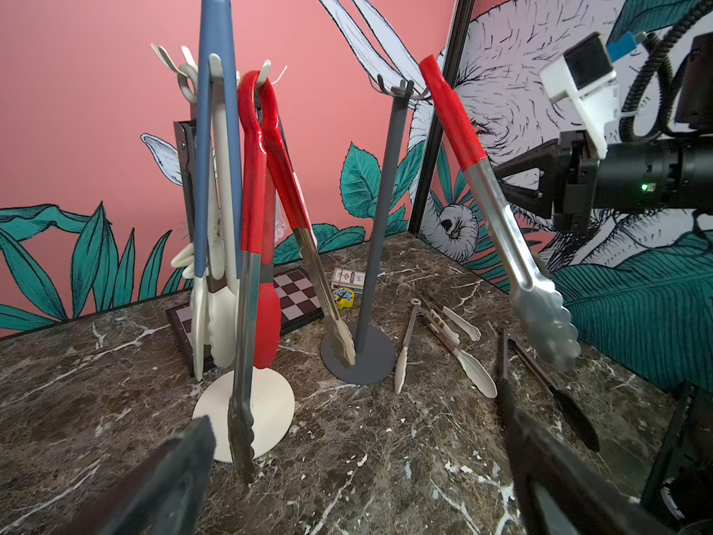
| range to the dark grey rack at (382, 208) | 408 millimetres |
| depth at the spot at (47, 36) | 398 millimetres |
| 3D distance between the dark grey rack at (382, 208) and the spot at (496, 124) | 573 millimetres |
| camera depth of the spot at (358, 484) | 387 millimetres |
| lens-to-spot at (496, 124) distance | 781 millimetres |
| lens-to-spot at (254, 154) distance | 212 millimetres |
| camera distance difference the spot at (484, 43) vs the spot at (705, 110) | 532 millimetres |
